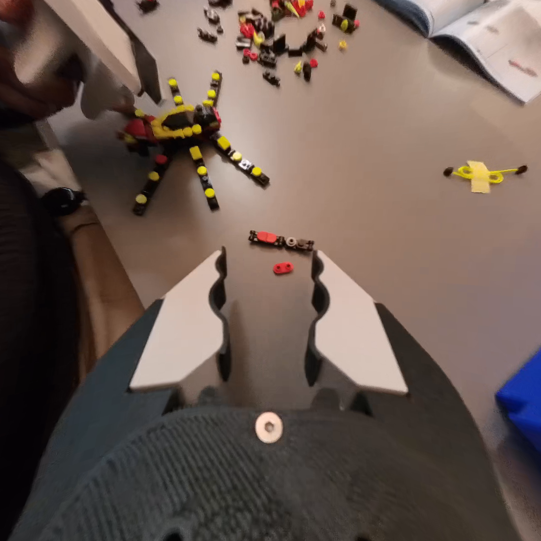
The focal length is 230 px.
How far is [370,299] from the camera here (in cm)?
9.2

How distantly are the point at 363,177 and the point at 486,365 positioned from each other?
0.578 feet

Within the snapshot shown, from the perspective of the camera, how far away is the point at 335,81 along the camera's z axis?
24.4cm

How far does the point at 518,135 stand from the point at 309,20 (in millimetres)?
263

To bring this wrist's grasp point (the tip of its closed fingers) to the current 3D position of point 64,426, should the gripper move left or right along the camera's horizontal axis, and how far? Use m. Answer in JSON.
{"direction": "left", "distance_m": 0.048}

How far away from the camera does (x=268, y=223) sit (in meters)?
0.196

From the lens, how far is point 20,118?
0.554 ft

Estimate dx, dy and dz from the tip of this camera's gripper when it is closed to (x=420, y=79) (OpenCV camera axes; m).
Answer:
(0.163, -0.193, 0.094)

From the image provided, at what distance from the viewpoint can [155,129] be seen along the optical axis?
19.6cm

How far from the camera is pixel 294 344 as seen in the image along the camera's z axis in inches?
6.59

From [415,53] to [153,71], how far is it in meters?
0.299

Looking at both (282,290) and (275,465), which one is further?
(282,290)

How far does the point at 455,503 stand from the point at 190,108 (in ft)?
0.888

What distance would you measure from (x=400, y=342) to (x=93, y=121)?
1.025 ft

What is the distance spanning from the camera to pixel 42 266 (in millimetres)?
171

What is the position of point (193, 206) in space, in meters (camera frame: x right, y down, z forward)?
(-0.067, -0.056, 0.199)

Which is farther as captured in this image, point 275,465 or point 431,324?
point 431,324

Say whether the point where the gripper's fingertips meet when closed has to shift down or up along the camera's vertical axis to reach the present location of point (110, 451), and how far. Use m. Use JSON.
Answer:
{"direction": "down", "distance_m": 0.054}

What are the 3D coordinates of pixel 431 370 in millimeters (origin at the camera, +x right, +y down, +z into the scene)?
(47, 29, 66)

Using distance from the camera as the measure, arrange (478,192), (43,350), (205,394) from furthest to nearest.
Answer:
(478,192) > (43,350) > (205,394)

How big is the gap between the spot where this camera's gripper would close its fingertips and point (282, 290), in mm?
41

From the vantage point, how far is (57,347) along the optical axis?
0.557 ft

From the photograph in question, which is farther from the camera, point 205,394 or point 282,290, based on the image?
point 282,290

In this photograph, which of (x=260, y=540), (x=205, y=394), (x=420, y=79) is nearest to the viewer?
(x=260, y=540)

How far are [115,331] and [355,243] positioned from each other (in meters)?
0.208

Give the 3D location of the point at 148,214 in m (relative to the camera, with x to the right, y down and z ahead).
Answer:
(-0.105, -0.048, 0.196)

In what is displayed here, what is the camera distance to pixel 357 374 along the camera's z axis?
0.065 meters
